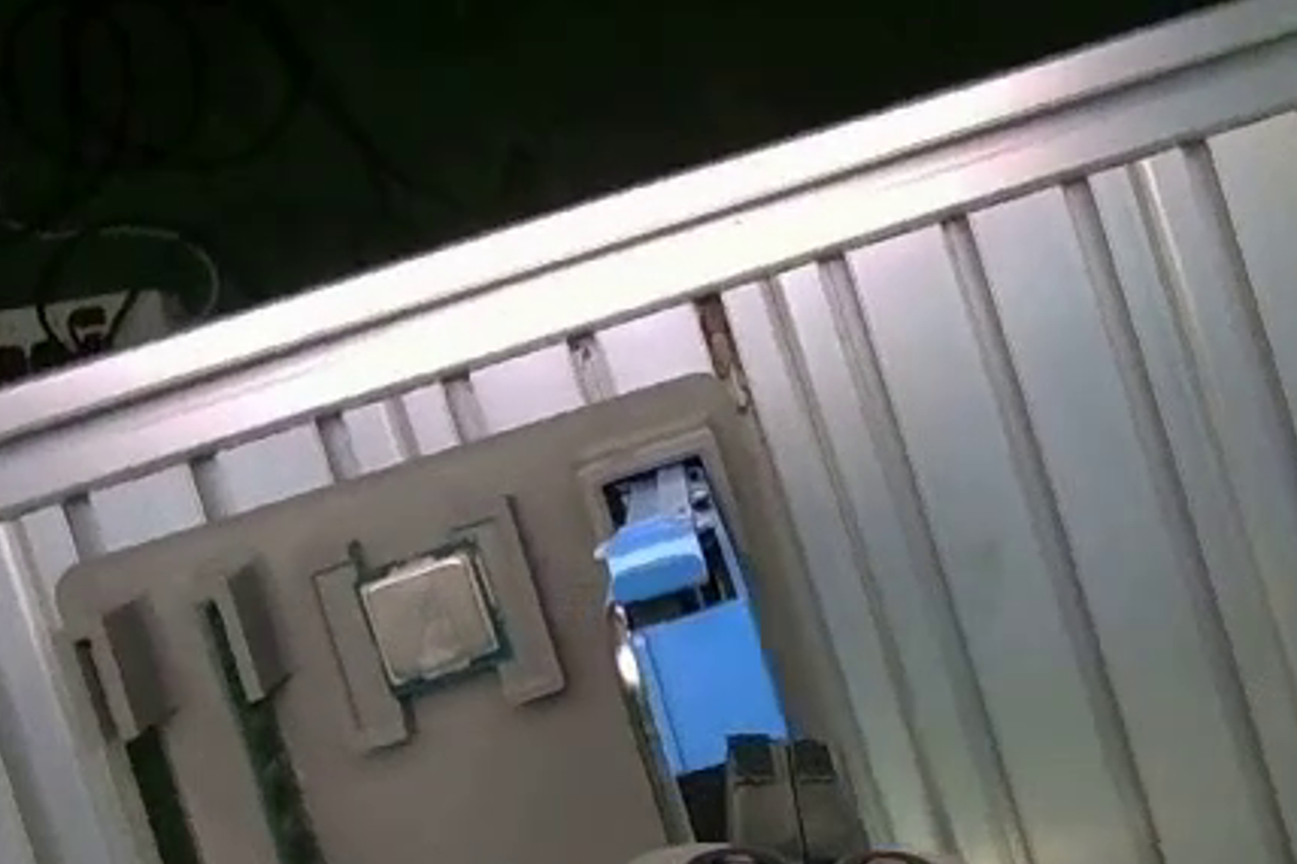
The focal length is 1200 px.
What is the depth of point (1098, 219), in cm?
36.9
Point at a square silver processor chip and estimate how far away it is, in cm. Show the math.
Pixel: (431, 626)
Edge pixels: (373, 636), (485, 599)
Span in pixels = √((485 − 373)² + (636 − 599)²) = 118 px
True span ≈ 3.4 cm
Depth = focal length × true span ÷ span in pixels = 1200 × 3.4 ÷ 118 = 34.6 cm
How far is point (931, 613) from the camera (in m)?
0.37
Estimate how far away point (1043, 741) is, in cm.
36.6
